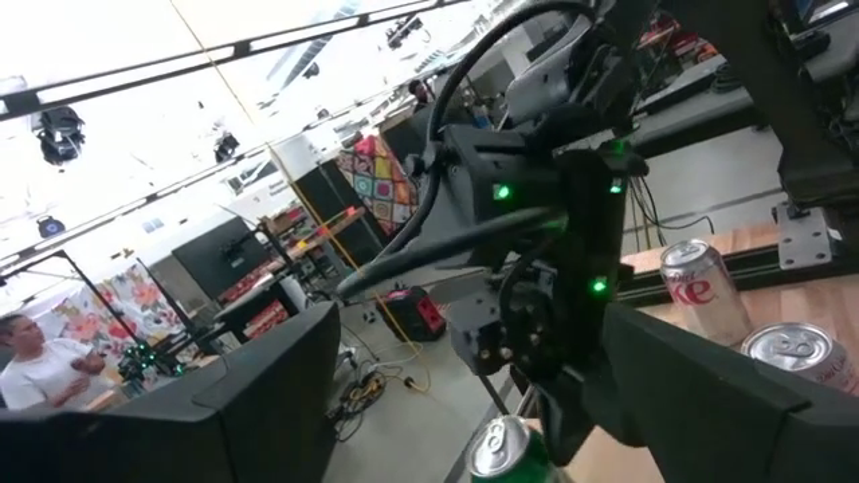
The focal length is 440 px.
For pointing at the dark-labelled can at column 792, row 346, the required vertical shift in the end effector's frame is down.
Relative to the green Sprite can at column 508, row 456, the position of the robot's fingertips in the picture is higher.
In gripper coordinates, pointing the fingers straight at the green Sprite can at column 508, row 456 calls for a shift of 4.6 centimetres right and 20.6 centimetres down.
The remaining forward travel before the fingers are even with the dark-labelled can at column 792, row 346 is 17.5 centimetres.
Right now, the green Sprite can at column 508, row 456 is 26.2 centimetres from the gripper tips.
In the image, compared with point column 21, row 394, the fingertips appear higher.
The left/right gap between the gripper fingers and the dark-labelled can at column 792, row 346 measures 25.2 centimetres right.
